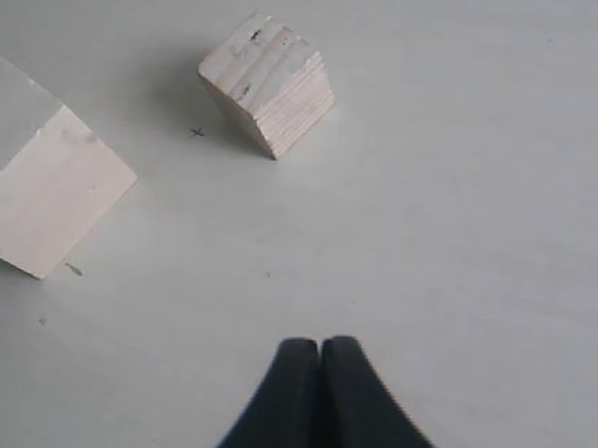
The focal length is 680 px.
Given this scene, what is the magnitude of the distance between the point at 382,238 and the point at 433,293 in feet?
0.129

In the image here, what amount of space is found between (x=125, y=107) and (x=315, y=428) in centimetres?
36.5

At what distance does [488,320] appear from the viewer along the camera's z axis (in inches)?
12.69

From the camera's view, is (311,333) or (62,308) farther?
(62,308)

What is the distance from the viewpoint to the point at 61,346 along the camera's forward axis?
0.375m

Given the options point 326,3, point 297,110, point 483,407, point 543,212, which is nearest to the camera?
point 483,407

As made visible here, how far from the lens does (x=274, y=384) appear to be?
0.324 feet

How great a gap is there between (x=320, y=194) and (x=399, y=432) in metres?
0.288

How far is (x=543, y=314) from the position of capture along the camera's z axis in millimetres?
317

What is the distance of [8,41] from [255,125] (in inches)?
9.12

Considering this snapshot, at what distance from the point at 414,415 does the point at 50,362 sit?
19.7 cm

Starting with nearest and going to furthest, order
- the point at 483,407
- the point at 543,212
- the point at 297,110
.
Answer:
the point at 483,407 → the point at 543,212 → the point at 297,110

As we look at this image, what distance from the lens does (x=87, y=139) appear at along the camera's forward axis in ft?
1.170

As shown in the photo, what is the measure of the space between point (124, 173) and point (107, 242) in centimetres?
4.1

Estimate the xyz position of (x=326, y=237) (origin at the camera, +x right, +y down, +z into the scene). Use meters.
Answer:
(0.015, 0.007, 0.360)

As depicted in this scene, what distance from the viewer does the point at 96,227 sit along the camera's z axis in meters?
0.400

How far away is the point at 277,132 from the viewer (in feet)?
1.195

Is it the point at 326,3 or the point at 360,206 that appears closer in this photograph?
the point at 360,206

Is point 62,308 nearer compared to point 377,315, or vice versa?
point 377,315

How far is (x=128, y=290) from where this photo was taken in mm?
378

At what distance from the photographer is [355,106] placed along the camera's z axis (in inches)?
15.24

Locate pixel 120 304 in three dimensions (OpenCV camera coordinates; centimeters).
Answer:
(-9.8, 4.4, 37.6)

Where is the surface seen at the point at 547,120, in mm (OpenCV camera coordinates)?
(131, -55, 354)
